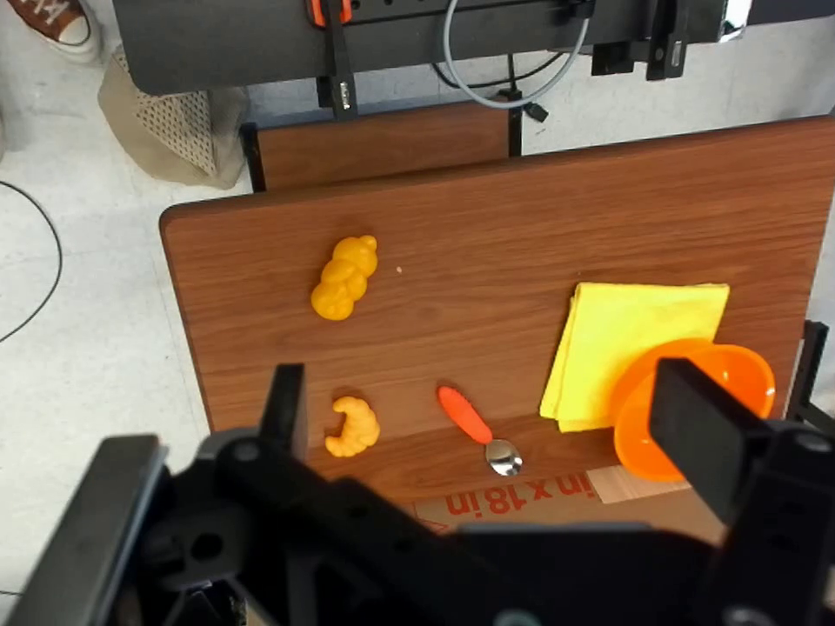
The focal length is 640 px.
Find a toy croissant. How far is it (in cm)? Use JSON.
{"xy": [364, 428], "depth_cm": 62.7}
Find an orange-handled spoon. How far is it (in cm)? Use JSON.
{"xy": [473, 424], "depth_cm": 65.1}
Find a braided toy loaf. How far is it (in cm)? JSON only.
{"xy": [344, 277], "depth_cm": 54.2}
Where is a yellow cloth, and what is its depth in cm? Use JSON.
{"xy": [621, 348], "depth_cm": 64.1}
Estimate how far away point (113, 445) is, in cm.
11.3
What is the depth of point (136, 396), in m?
1.478
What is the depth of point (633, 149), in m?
0.561
